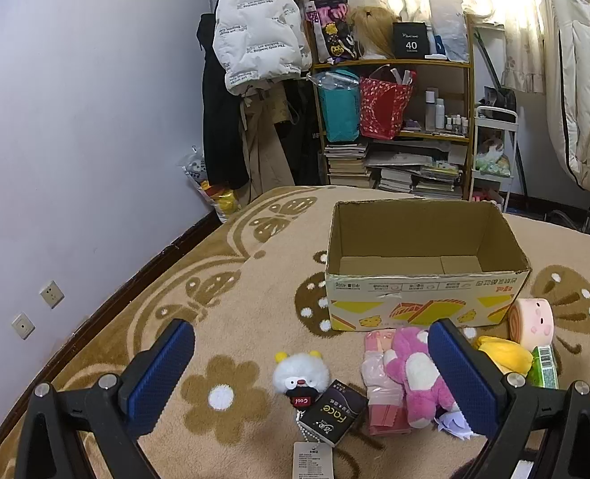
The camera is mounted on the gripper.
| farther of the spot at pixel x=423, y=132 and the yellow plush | The spot at pixel x=423, y=132 |
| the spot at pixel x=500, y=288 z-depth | 25.0 centimeters |
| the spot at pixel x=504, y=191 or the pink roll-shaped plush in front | The pink roll-shaped plush |
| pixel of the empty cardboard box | x=423, y=303 |
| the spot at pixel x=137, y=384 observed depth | 6.4 centimeters |
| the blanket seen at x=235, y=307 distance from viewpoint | 41.3 centimeters |
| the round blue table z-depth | Not found |
